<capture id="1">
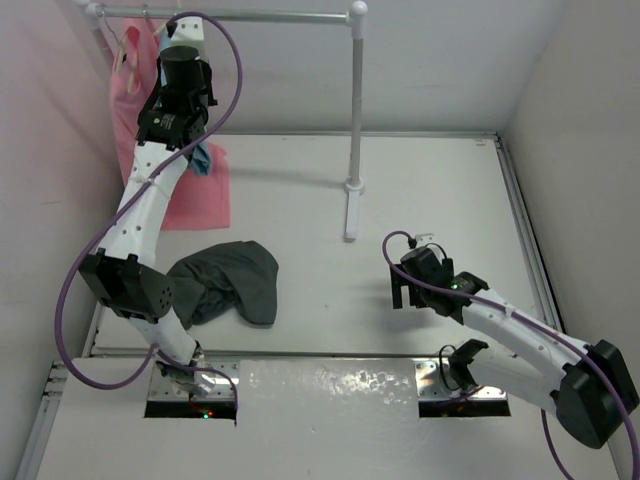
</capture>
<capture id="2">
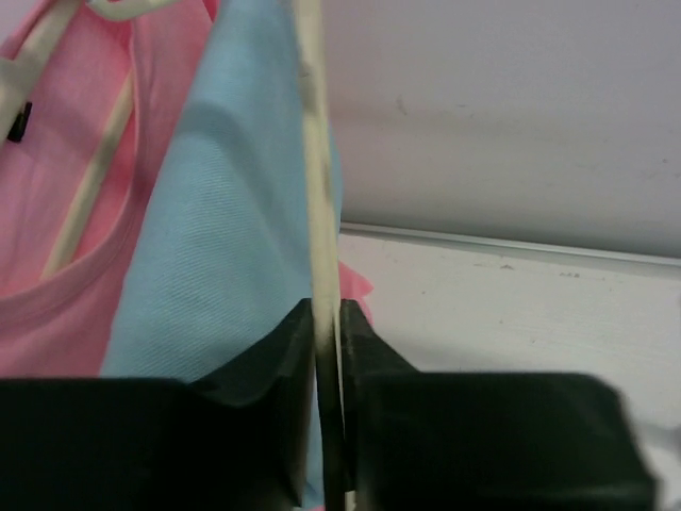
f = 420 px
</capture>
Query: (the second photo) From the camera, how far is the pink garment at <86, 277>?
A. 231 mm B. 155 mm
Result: A.
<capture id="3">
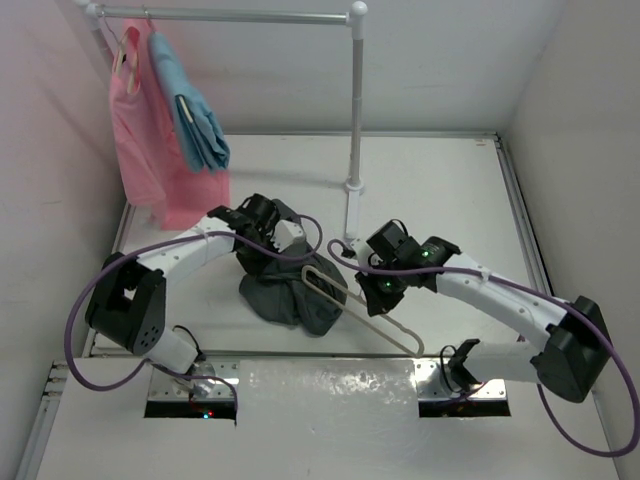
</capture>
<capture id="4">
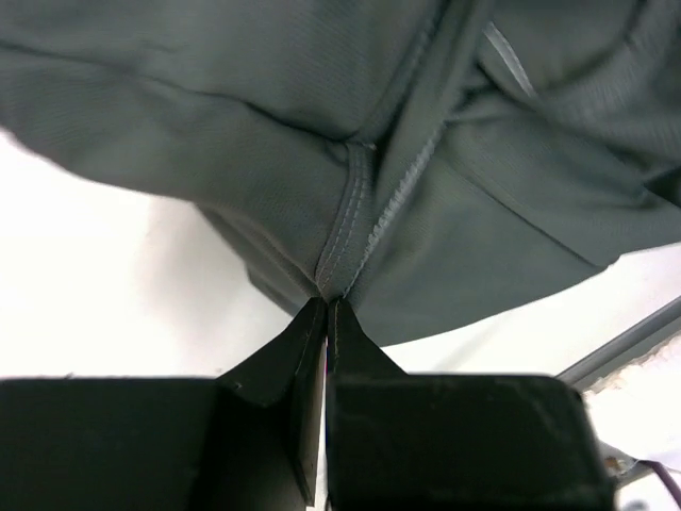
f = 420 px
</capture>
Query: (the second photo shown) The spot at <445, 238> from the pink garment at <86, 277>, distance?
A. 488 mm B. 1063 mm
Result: A.
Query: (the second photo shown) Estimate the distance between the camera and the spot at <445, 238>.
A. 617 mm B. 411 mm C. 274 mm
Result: A.
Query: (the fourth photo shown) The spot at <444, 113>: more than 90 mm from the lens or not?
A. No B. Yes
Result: B.
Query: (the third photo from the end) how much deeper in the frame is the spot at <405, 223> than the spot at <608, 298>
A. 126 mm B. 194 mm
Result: A.
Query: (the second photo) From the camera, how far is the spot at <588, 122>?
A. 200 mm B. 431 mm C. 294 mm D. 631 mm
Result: B.
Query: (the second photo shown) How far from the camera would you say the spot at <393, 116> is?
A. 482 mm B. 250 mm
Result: A.
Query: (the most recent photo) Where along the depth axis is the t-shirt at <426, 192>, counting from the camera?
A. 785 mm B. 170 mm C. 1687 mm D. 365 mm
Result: B.
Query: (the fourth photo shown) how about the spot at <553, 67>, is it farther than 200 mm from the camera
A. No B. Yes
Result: A.
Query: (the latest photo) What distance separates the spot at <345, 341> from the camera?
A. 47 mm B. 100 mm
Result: B.
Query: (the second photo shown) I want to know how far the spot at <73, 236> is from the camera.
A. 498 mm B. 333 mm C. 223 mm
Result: C.
